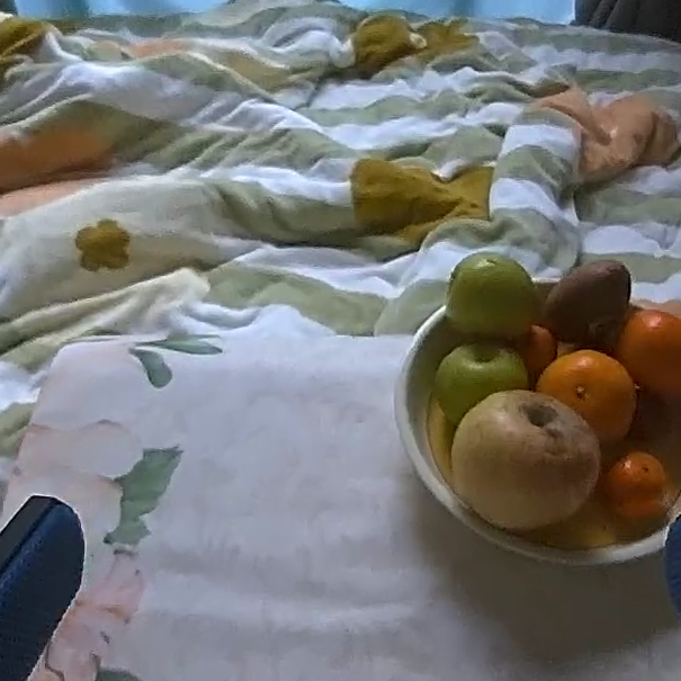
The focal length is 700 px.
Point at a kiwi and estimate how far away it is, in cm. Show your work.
Location: (584, 306)
Opposite edges: (548, 292), (628, 310)
Size in the image = sqrt((628 - 548)**2 + (310 - 292)**2) = 82 px
Real size ~ 5.0 cm
Distance = focal length * real size / size in the image = 700 * 5.0 / 82 = 42.7 cm
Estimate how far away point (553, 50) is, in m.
1.18
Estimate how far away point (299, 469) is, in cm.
38.3
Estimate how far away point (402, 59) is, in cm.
111.0
